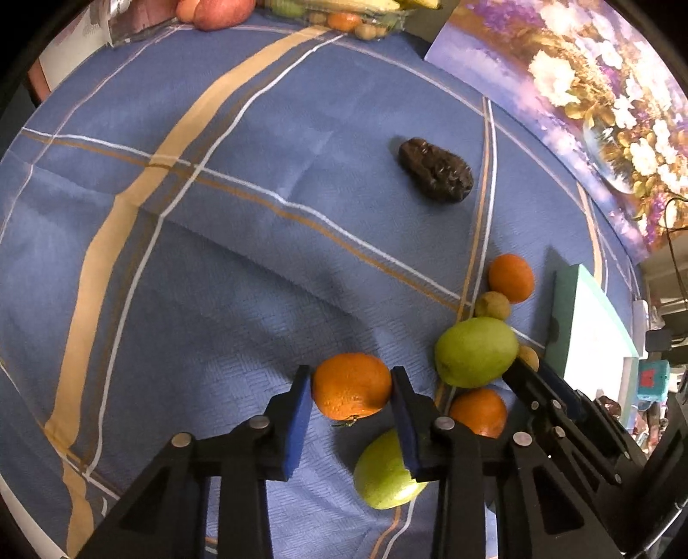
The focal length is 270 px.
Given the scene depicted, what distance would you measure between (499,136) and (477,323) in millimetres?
225

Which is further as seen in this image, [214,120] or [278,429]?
[214,120]

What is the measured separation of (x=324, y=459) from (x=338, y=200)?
14.7 centimetres

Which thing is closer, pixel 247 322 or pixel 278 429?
pixel 278 429

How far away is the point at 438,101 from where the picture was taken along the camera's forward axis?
0.627ft

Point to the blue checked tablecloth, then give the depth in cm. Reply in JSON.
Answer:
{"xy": [258, 258], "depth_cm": 13.1}

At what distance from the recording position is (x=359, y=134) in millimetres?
159

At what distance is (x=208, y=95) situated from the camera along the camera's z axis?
0.136 meters

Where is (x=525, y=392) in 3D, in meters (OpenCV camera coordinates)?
(0.105, 0.053, 0.124)

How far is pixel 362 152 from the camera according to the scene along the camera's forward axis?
0.516 ft

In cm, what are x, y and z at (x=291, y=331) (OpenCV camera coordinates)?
(-2.8, 1.5, 13.0)

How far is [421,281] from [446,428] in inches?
3.90

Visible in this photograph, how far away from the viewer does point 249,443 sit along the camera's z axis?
63 millimetres

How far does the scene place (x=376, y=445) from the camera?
0.116 m

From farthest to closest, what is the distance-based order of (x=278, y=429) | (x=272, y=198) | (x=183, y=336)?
1. (x=272, y=198)
2. (x=183, y=336)
3. (x=278, y=429)

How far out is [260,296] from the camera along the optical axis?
129mm

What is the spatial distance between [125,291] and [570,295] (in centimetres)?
31.8

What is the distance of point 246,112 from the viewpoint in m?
0.141
